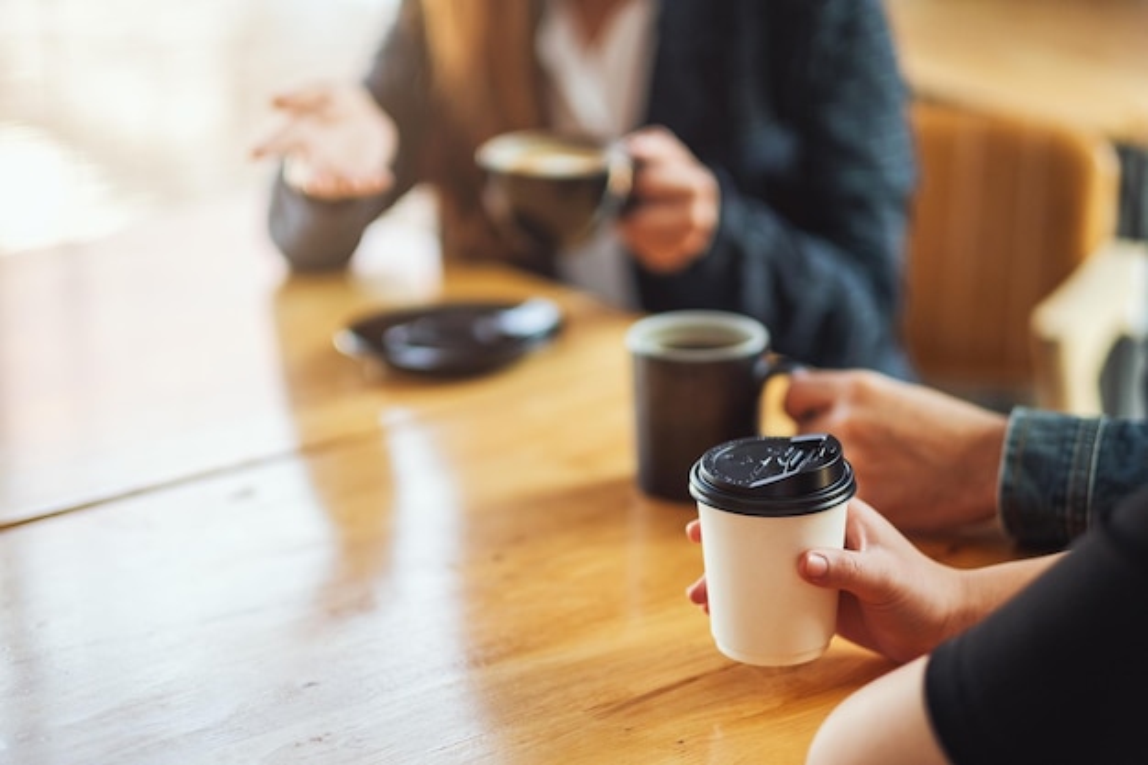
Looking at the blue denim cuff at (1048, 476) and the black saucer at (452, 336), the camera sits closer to the blue denim cuff.
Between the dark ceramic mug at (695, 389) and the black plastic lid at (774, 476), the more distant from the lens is the dark ceramic mug.
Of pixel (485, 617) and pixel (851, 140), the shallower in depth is pixel (485, 617).
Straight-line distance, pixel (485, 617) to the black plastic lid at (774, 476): 22 centimeters.
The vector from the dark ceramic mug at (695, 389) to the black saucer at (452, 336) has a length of 38 centimeters.
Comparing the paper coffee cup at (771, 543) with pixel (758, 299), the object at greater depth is pixel (758, 299).
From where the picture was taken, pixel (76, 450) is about 148 centimeters away.
